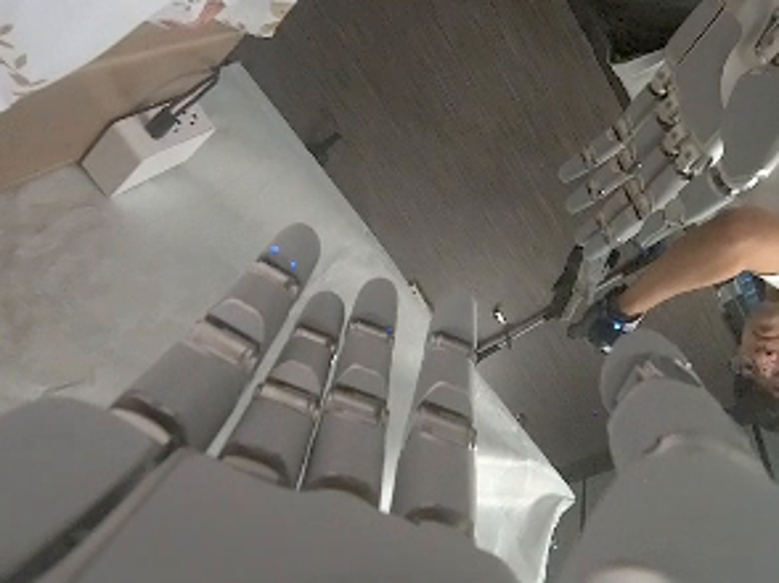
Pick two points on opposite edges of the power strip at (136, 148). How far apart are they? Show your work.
Actual size ≈ 14.7 cm
Opposite edges: (87, 173), (206, 114)
Size in pixels = √((206 - 87)² + (173 - 114)²) = 133 px
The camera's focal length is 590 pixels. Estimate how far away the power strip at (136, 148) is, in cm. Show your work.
Depth = focal length · actual size / size in pixels = 590 · 14.7 / 133 = 65.2 cm
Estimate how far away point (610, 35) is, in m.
0.881
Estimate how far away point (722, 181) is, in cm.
34.4
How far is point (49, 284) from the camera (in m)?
0.520
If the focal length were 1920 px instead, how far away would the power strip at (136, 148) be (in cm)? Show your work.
Depth = focal length · actual size / size in pixels = 1920 · 14.7 / 133 = 212.2 cm
